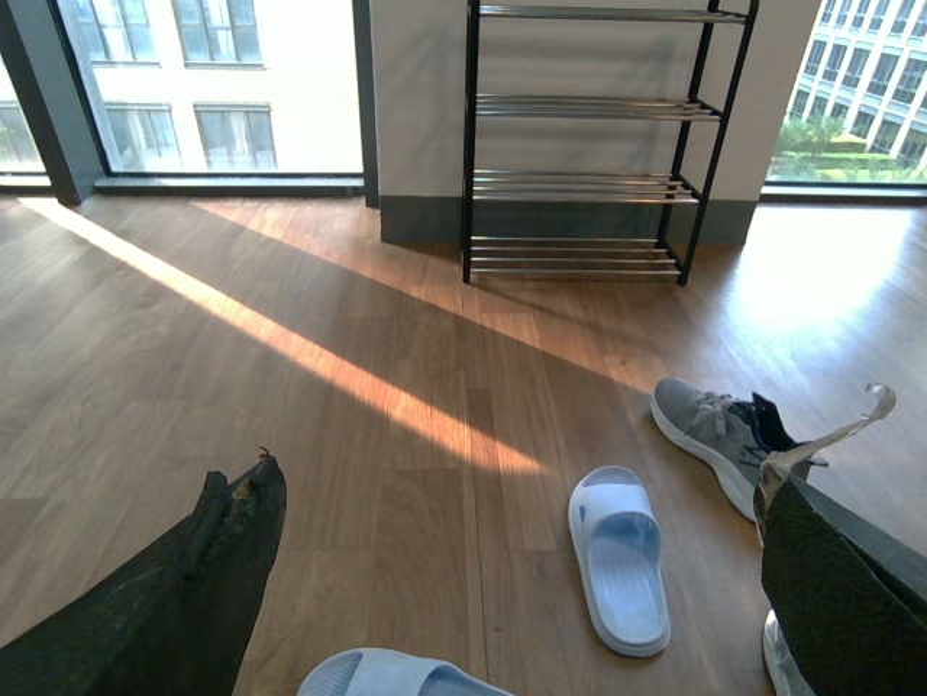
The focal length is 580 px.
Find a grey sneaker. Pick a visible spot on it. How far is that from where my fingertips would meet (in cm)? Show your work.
Where the fingertips would meet: at (513, 478), depth ≈ 10.2 cm
Grey sneaker: at (732, 434), depth ≈ 77.1 cm
Ahead = object depth − fingertip depth = 77.1 − 10.2 = 66.9 cm
Right of the fingertips ≈ 35.2 cm
Down from the fingertips ≈ 8.3 cm
Distance = √(ahead² + right² + down²) = √(66.9² + 35.2² + 8.3²) = 76.0 cm
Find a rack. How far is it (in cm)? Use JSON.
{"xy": [526, 257], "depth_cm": 132.1}
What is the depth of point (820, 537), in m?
0.081
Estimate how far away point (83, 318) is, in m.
1.085
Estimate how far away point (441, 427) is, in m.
0.845
